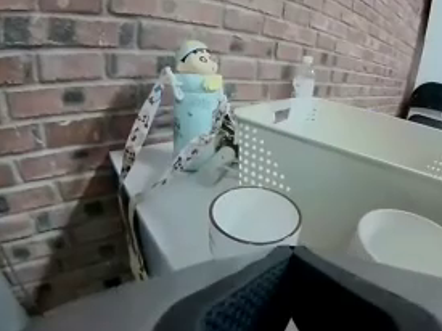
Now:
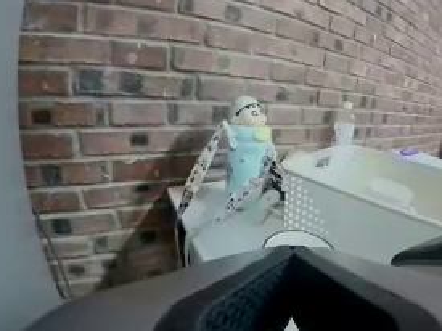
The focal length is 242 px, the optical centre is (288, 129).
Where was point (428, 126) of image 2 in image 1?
[387, 88]
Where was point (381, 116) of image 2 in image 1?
[342, 74]
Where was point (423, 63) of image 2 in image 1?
[385, 23]
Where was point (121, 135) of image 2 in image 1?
[52, 93]
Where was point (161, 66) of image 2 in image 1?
[96, 10]
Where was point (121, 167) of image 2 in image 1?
[55, 131]
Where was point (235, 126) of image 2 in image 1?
[181, 74]
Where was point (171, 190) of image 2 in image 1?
[113, 154]
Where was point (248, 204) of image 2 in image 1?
[198, 164]
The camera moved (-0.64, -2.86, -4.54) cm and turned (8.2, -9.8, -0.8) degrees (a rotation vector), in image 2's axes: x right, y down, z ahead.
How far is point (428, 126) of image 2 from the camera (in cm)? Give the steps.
In image 1: (387, 88)
Lens distortion: too large to triangulate
Depth by eye ≈ 133.7 cm
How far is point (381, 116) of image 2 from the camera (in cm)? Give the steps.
In image 1: (342, 74)
Lens distortion: small
With the camera's turn undone = (342, 74) rotated by (-8.2, 9.8, 0.8) degrees = (386, 109)
Parallax in y = 109 - 116 = -7 px, too small to triangulate
Depth by eye ≈ 97.7 cm
